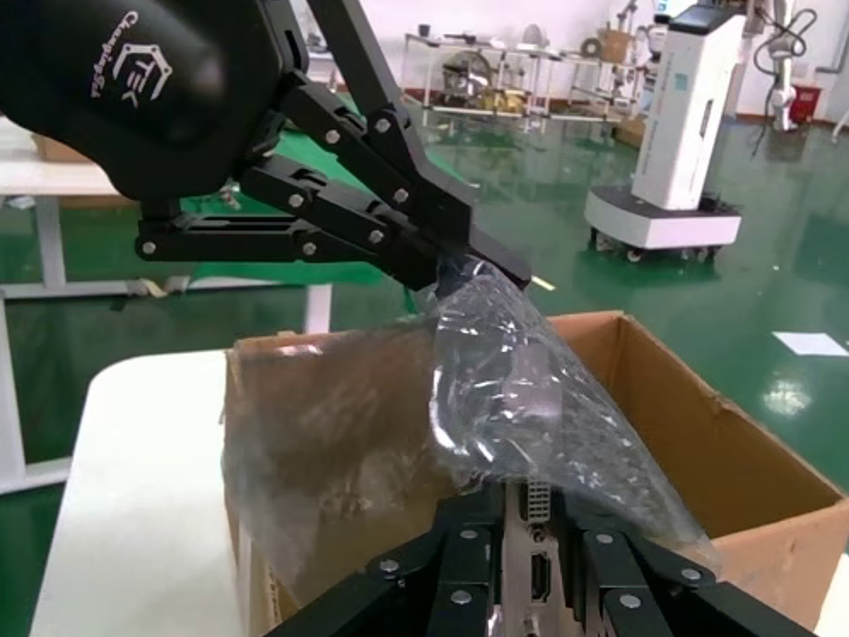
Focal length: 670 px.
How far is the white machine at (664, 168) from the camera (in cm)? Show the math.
Physical size ≈ 96.0 cm
Edges: (663, 249), (666, 37)
Apparent size = √((666 - 663)² + (249 - 37)²) = 212 px
Depth = focal length × physical size / apparent size = 670 × 96.0 / 212 = 303.4 cm
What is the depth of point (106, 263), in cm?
249.7
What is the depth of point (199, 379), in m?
0.681
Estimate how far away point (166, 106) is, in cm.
19.2
